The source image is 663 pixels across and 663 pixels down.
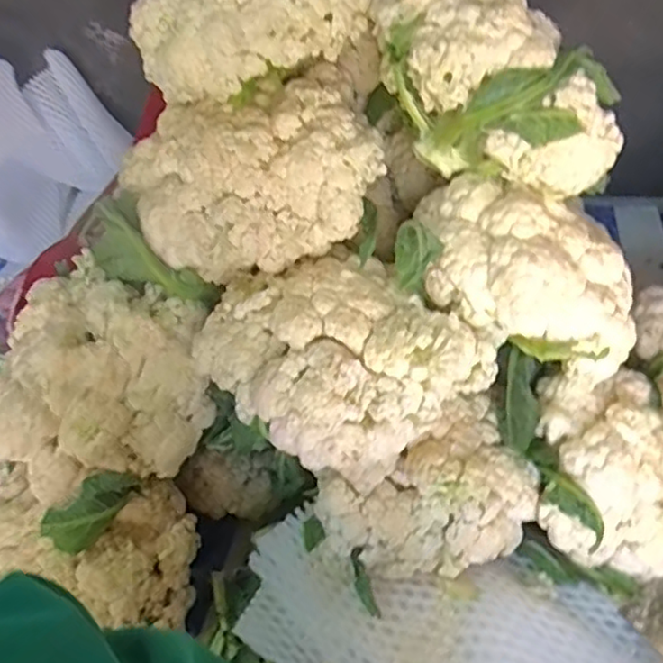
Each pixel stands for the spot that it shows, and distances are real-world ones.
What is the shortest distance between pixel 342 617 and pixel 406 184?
0.36m

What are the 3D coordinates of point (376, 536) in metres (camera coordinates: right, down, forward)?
(0.032, 0.146, 0.467)

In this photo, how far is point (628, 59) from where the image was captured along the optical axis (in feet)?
2.89

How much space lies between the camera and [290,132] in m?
0.49

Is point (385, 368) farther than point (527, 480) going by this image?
No

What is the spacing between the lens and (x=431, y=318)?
0.45m

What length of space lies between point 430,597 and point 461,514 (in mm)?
68

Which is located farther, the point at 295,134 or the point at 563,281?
the point at 295,134

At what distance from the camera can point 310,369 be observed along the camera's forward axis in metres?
0.44

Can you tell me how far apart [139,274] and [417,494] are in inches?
10.66

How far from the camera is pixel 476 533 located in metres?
0.48

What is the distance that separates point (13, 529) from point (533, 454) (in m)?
0.39

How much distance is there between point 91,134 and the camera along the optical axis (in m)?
1.02

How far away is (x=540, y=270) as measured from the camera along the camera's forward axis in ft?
1.42

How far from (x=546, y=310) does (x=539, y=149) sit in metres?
0.11

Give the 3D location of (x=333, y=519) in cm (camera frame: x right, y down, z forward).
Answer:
(0.2, 13.3, 46.5)

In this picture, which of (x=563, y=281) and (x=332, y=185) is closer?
(x=563, y=281)

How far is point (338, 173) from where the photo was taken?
0.48 metres

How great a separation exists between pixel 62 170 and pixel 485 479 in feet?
2.80

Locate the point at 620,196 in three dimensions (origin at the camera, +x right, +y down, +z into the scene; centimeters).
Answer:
(42.5, -19.8, 96.6)

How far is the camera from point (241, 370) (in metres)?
0.46
